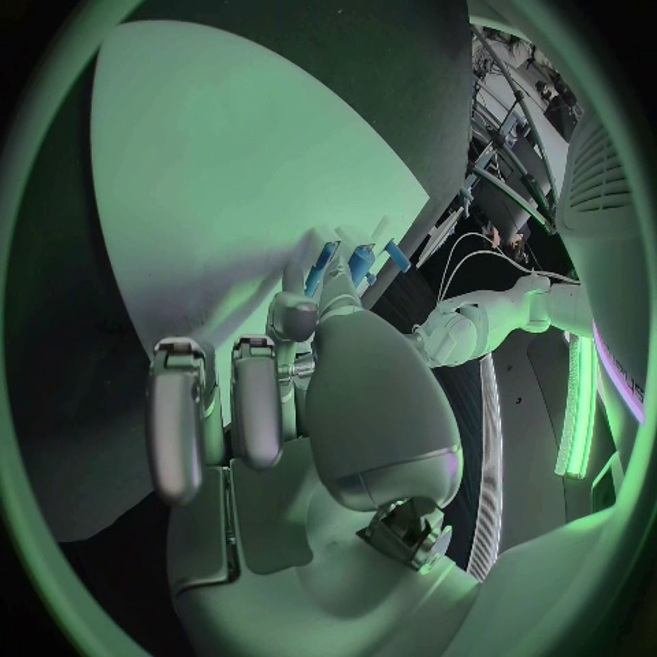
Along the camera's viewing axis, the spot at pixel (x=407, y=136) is 12 cm out.
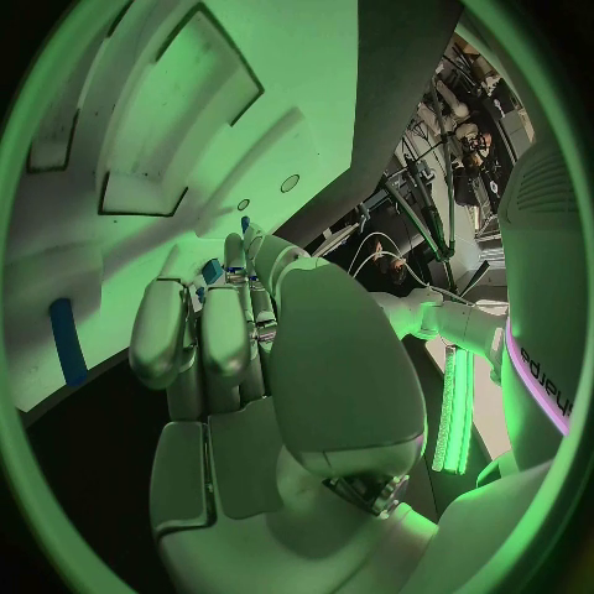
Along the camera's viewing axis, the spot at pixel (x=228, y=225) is 15 cm out.
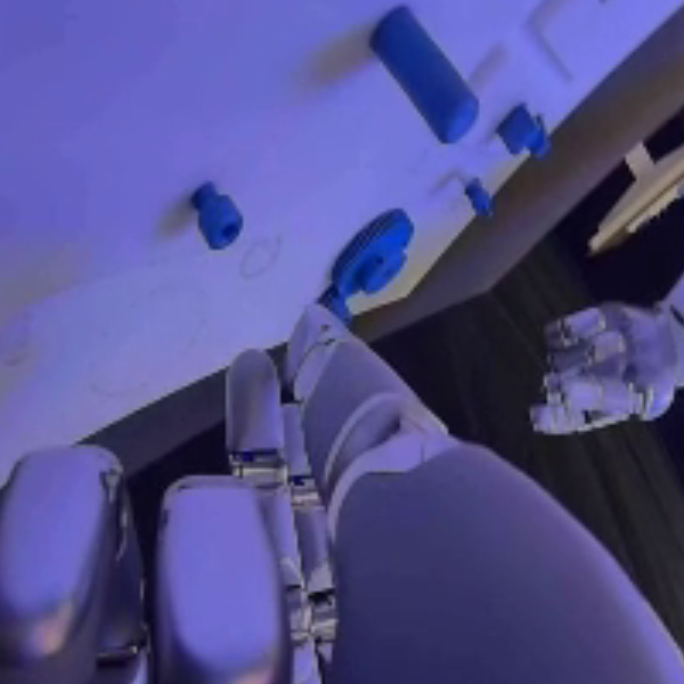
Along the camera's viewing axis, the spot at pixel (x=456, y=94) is 13 cm out.
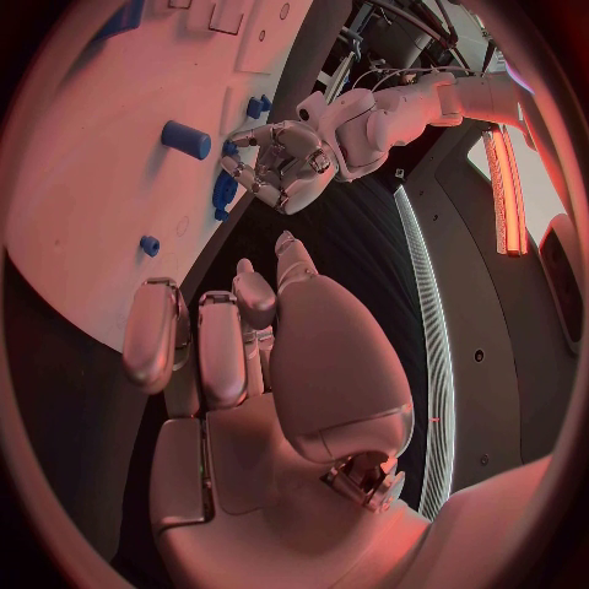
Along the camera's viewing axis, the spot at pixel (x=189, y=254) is 23 cm out.
